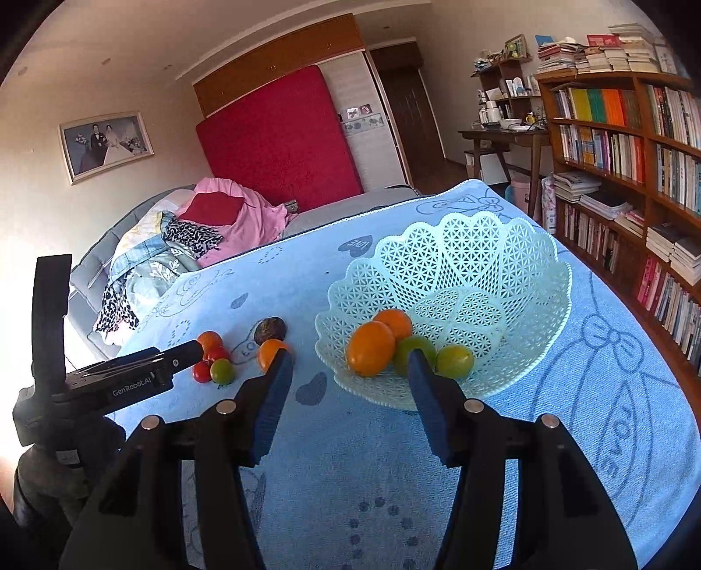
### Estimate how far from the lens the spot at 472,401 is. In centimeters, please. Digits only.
7.7

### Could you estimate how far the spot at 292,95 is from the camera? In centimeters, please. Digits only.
248.7

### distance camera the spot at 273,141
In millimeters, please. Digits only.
2782

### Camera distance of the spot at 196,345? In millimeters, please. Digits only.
196

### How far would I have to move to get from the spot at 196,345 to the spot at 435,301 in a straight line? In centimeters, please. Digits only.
22.9

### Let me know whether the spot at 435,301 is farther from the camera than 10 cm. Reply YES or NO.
YES.

